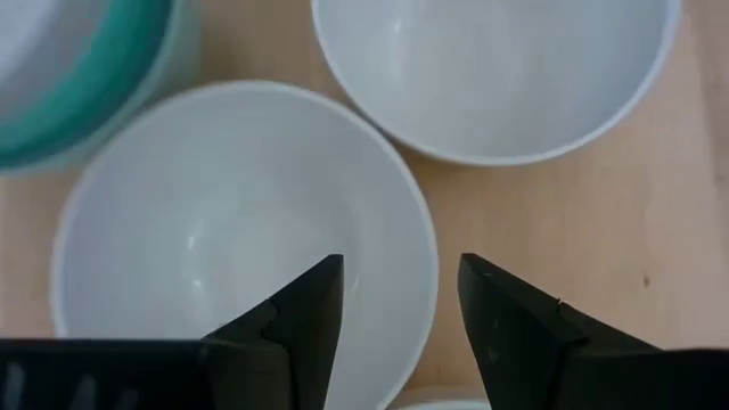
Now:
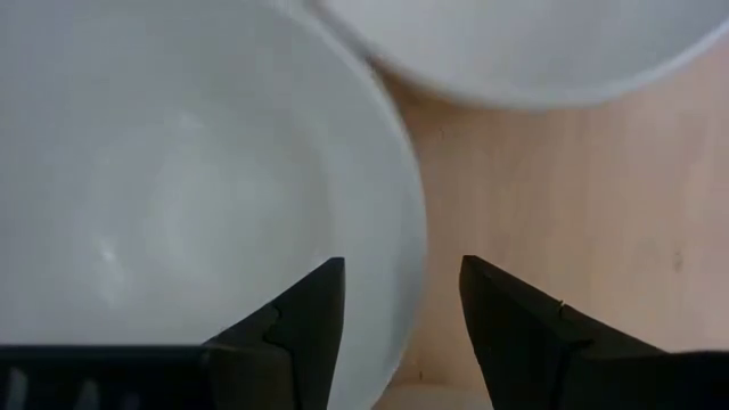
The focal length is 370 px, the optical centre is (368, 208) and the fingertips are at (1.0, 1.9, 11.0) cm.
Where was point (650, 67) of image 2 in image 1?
[595, 128]
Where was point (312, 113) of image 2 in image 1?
[350, 180]
